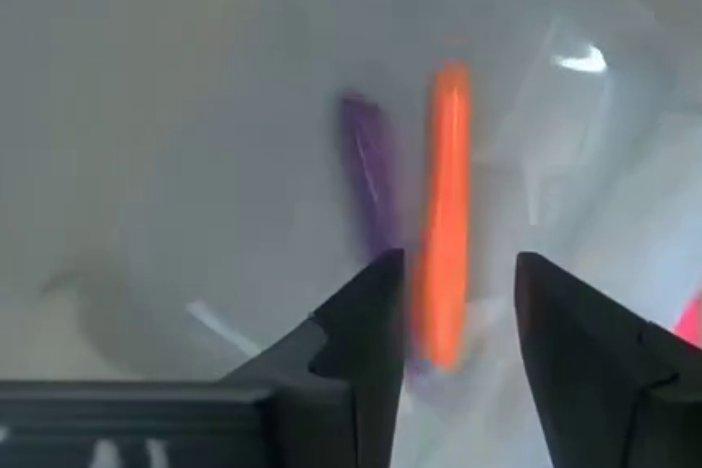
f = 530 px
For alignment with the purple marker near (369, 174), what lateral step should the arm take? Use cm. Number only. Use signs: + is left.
+2.5

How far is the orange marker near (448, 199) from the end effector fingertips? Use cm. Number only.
4.0

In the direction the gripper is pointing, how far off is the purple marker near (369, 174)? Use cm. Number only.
4.6

